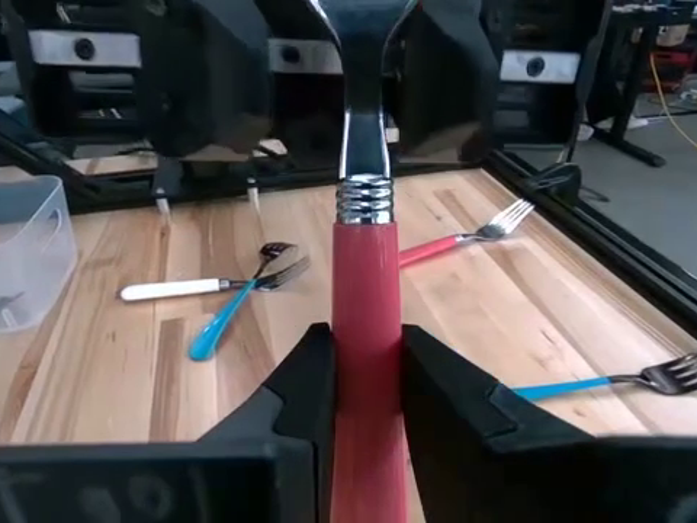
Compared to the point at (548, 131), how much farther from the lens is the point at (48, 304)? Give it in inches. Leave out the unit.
9.0
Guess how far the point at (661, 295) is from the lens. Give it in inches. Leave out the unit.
15.9
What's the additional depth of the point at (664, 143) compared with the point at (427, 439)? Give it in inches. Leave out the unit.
121.9
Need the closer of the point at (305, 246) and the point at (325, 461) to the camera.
point at (325, 461)
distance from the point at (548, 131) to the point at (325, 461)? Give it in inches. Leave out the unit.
5.5
